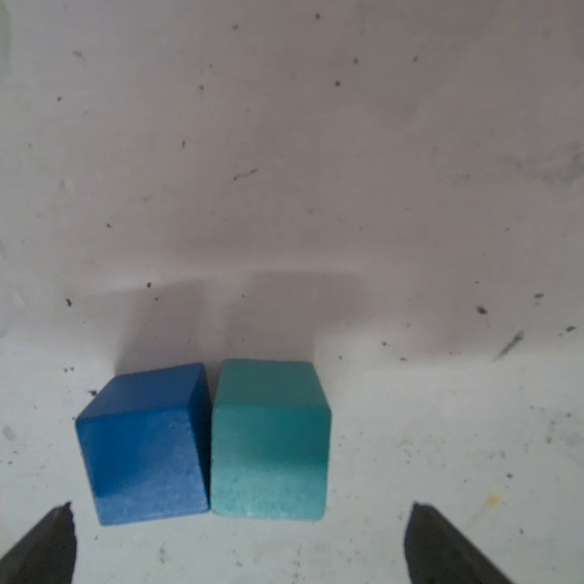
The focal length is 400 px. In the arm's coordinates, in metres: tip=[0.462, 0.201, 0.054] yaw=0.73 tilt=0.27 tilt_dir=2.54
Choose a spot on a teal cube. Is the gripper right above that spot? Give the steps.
Teal cube: at (269, 439)
Where the gripper would land: (239, 502)
Offset right in the image ≈ 0.008 m
Offset up in the image ≈ 0.016 m
Image right, in the arm's axes = (cos(yaw), sin(yaw)) = (cos(0.73), sin(0.73)) = (0.745, 0.667)
Image up, in the arm's axes = (-sin(yaw), cos(yaw)) = (-0.667, 0.745)
Move = offset right × image right + offset up × image up = 0.008 × (0.745, 0.667) + 0.016 × (-0.667, 0.745) = (-0.005, 0.017) m
Target = tip + move = (0.462, 0.201) + (-0.005, 0.017) = (0.457, 0.218) m
Length of the move = √((-0.005)² + 0.017²) = 0.018 m
Lined up (within 0.02 m)? 0.018 < 0.02, so yes
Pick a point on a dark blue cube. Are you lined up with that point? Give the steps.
Dark blue cube: at (144, 445)
Where the gripper would land: (239, 502)
Offset right in the image ≈ -0.024 m
Offset up in the image ≈ 0.014 m
Image right, in the arm's axes = (cos(yaw), sin(yaw)) = (cos(0.73), sin(0.73)) = (0.745, 0.667)
Image up, in the arm's axes = (-sin(yaw), cos(yaw)) = (-0.667, 0.745)
Move = offset right × image right + offset up × image up = -0.024 × (0.745, 0.667) + 0.014 × (-0.667, 0.745) = (-0.027, -0.006) m
Target = tip + move = (0.462, 0.201) + (-0.027, -0.006) = (0.435, 0.195) m
Length of the move = √((-0.027)² + (-0.006)²) = 0.028 m
Lined up (within 0.02 m)? 0.028 ≥ 0.02, so no
